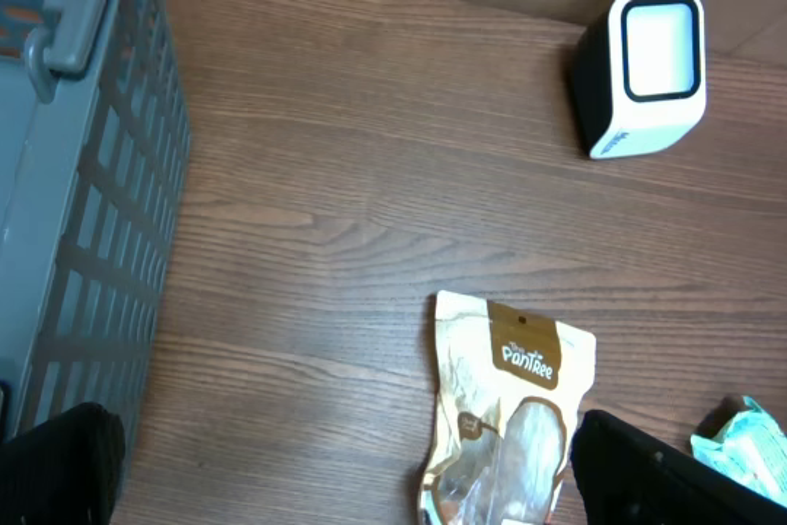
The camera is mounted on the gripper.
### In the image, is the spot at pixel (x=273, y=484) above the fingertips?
No.

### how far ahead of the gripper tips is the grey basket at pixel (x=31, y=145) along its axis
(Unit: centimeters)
8.9 centimeters.

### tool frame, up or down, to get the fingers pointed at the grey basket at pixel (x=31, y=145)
Up.

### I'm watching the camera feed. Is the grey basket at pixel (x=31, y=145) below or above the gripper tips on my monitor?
Above.

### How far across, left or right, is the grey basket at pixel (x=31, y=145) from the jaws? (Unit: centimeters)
10.5 centimeters to the left.

